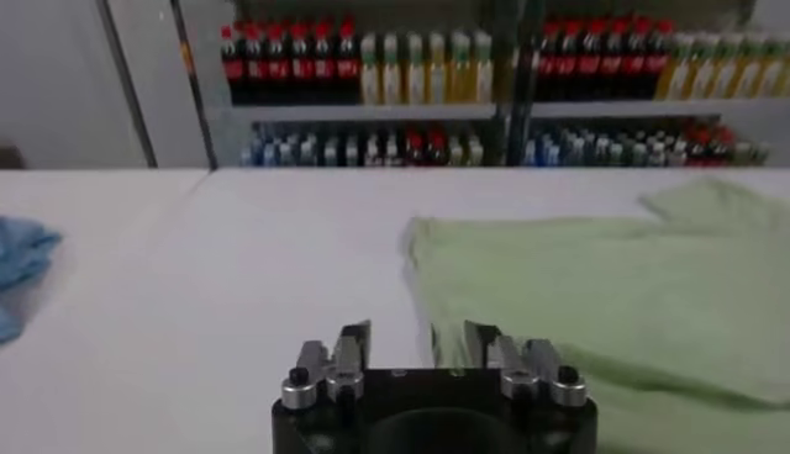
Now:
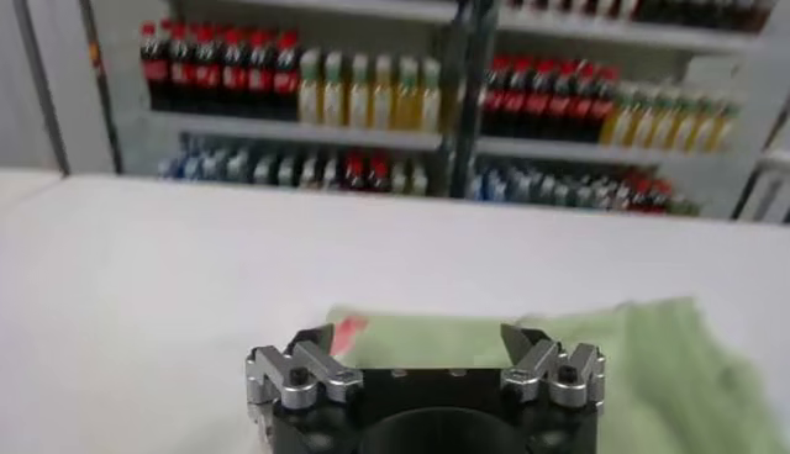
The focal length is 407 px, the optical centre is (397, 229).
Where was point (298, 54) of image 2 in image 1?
[357, 40]
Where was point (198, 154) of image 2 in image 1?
[272, 141]
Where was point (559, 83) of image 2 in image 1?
[612, 41]
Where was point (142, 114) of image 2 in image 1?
[225, 109]
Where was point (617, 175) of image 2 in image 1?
[675, 129]
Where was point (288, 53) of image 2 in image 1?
[348, 40]
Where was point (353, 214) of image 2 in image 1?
[440, 185]
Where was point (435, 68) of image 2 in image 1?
[485, 40]
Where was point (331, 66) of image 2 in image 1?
[388, 48]
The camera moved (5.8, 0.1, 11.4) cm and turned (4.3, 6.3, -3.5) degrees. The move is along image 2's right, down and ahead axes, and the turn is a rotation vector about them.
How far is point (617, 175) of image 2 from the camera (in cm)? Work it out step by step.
In image 1: (675, 129)
Lens distortion: small
With the camera's turn undone = (675, 129) rotated by (-4.3, -6.3, 3.5) degrees = (615, 181)
Disparity in y = 181 − 175 = 6 px, too small to triangulate
Depth by eye ≈ 150.0 cm
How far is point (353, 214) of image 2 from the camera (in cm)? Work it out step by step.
In image 1: (440, 185)
Lens distortion: small
With the camera's turn undone = (440, 185) rotated by (-4.3, -6.3, 3.5) degrees = (397, 217)
Disparity in x = 397 − 353 = 44 px
Pixels from centre = 397 − 397 = 0 px
Depth = (focal length × move right − pixels from centre × move ahead) ÷ disparity = (407 × 5.8 − 0 × 11.4) ÷ 44 = (2360.6 − 0) ÷ 44 = 2360.6 ÷ 44 = 53.6 cm
